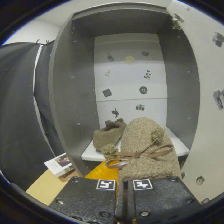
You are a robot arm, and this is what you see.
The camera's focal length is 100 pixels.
If I'm looking through this camera, how far away is the white bottom shelf located at (90, 154)?
=> 284 mm
How far are pixel (103, 87) and the open shoe cabinet located at (70, 93) from each other?
=> 228 mm
distance pixel (170, 110) and pixel (82, 116)
=> 368 mm
Does the open shoe cabinet located at (70, 93) sit beyond the 600 mm mark from the camera?
=> Nope
Which of pixel (103, 87) and pixel (170, 110) is the camera farther from?
=> Pixel (103, 87)
